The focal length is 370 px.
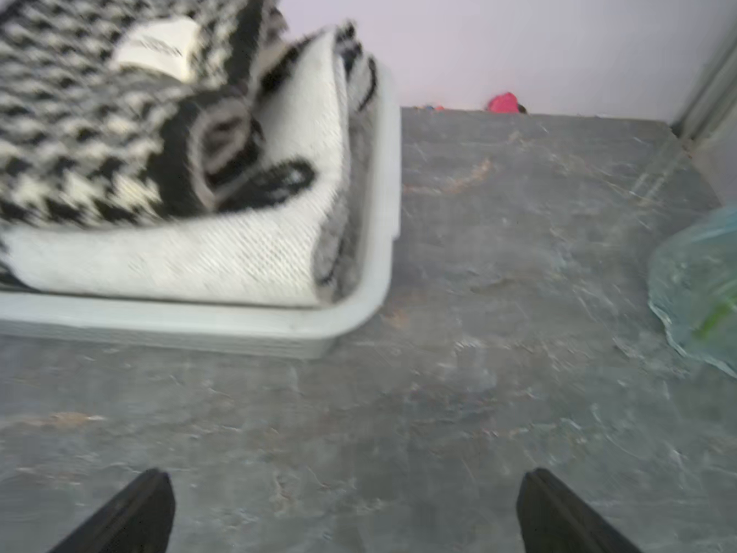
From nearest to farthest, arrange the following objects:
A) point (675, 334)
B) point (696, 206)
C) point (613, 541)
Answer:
point (613, 541), point (675, 334), point (696, 206)

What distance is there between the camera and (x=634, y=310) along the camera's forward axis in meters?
0.313

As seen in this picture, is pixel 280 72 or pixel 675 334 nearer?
pixel 280 72

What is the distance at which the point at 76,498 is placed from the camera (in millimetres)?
208

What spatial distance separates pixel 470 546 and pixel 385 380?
101 millimetres

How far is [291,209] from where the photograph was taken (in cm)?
16.3

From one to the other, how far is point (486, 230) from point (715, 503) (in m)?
0.230

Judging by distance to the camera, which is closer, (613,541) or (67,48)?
(613,541)

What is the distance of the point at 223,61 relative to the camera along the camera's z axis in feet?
0.637

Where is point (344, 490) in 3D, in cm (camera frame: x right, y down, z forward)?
(-1.5, 12.1, 22.1)

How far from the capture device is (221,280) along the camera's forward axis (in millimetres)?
157

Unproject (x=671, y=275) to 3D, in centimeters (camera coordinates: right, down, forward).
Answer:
(21.8, 0.0, 28.8)

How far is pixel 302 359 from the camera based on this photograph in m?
0.270

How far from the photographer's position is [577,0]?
1.251ft

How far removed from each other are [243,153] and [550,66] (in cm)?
39.1

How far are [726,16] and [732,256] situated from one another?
0.263 metres

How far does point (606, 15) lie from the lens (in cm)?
38.9

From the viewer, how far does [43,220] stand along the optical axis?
0.514ft

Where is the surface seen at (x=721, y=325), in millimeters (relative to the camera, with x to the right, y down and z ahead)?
(233, 31, 266)

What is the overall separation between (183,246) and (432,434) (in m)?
0.186

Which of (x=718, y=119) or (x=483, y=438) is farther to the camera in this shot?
(x=718, y=119)

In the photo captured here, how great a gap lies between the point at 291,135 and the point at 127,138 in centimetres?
8.6

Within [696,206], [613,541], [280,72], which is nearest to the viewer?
[613,541]
